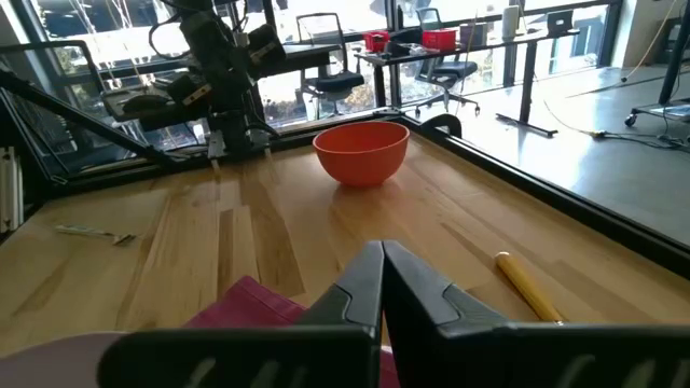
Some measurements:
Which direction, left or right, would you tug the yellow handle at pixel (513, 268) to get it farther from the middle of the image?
right
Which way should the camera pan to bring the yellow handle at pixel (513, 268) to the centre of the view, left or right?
right
